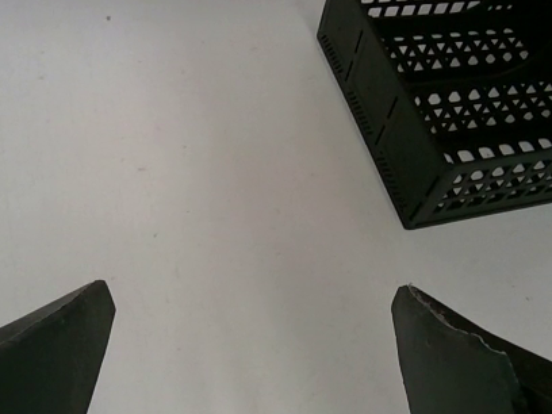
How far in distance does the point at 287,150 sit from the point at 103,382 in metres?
0.254

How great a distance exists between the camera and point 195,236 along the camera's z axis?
428 millimetres

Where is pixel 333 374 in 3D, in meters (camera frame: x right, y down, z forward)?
(0.042, 0.122, 0.379)

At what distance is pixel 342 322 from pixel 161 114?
252 mm

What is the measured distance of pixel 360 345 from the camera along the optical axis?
0.395m

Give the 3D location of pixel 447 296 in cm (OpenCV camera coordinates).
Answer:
(14.0, 7.4, 42.9)

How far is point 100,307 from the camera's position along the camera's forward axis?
14.3 cm

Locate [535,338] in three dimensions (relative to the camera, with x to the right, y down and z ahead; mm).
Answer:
(209, 106, 419)

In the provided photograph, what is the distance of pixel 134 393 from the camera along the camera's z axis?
1.157 ft

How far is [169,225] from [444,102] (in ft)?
1.026

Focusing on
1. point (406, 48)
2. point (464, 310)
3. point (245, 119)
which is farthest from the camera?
point (406, 48)

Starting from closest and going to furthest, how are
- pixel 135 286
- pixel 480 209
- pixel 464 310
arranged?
pixel 135 286
pixel 464 310
pixel 480 209

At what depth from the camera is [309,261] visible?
42.9cm

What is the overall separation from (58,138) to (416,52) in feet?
1.254

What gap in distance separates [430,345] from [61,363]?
0.082m

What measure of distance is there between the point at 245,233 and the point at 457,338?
13.36 inches

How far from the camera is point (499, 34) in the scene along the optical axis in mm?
633

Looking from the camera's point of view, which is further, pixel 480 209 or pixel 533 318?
pixel 480 209

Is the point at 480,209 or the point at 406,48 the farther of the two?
the point at 406,48

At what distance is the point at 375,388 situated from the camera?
378 millimetres

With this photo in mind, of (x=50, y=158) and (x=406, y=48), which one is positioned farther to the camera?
(x=406, y=48)

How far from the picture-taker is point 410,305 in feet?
0.440

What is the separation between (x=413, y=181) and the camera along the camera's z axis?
436 millimetres
